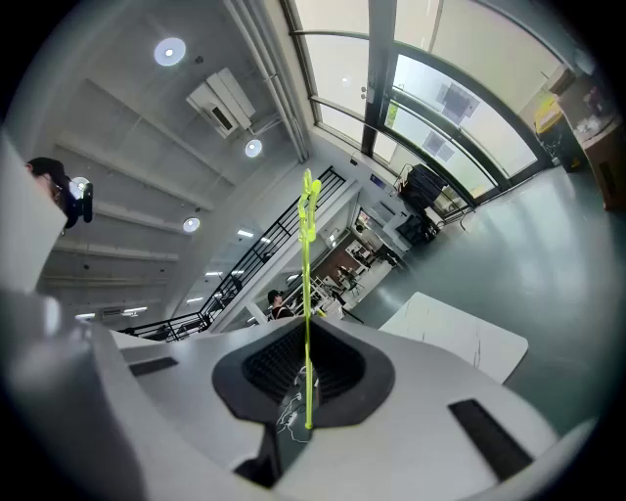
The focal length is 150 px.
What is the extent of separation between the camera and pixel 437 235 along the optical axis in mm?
2828

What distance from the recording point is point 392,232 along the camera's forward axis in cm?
410.3

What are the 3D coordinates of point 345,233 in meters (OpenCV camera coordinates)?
(1.754, -0.701, 7.410)

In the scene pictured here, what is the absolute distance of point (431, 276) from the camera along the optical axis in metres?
1.995

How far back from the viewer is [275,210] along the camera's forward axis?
5239 millimetres

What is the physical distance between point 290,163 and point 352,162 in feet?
8.577

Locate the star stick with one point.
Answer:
(308, 295)

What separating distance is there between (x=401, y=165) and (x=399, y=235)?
1910mm

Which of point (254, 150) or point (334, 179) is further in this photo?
point (334, 179)

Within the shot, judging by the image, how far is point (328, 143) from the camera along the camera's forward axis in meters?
3.800

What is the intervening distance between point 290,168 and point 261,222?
91.19 inches

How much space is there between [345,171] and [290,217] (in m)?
2.383

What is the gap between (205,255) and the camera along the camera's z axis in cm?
564.8

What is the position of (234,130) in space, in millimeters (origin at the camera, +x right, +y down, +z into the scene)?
(-2424, -3663, 3618)

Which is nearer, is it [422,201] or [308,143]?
[422,201]

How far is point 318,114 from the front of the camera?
11.423ft

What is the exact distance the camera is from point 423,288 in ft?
6.549

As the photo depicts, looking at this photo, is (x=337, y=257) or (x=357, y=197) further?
(x=337, y=257)
